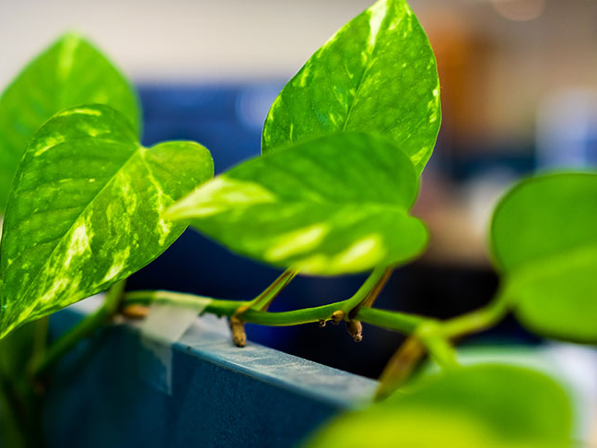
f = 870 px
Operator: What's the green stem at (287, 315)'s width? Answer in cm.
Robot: 0.4 cm
